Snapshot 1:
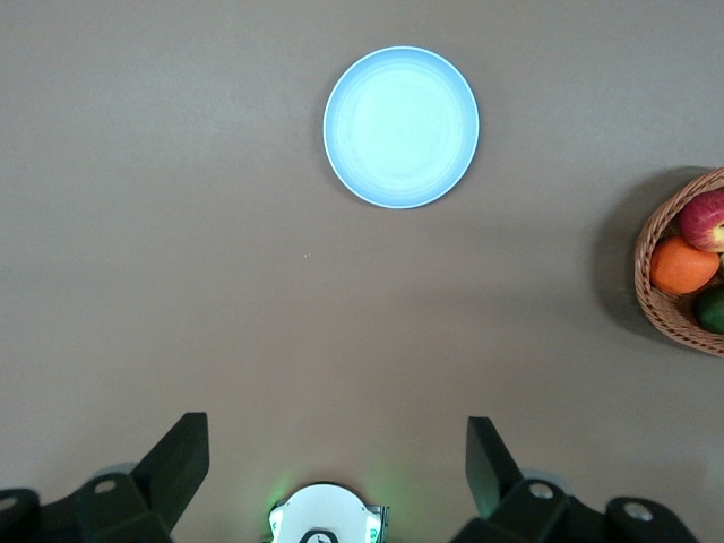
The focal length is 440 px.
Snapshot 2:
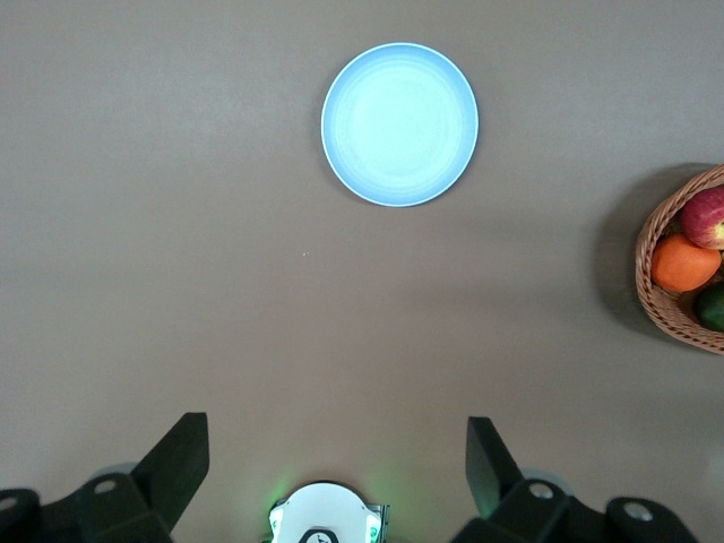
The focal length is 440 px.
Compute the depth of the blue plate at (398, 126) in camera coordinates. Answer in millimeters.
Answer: 570
